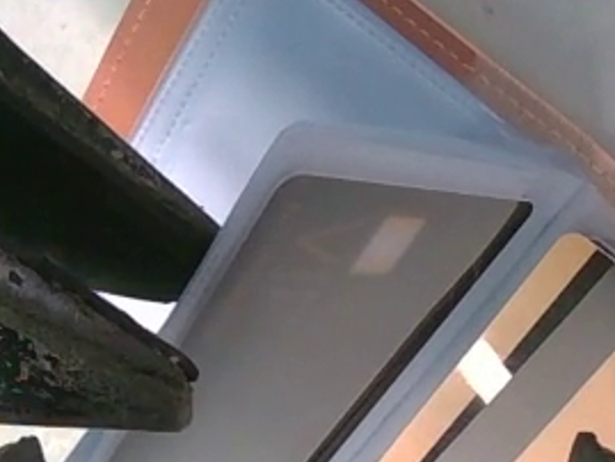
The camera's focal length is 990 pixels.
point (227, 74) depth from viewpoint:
18.2 cm
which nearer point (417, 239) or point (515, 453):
point (417, 239)
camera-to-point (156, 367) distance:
11.5 cm
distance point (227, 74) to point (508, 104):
5.0 cm
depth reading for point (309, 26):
17.4 cm
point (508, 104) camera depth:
16.7 cm
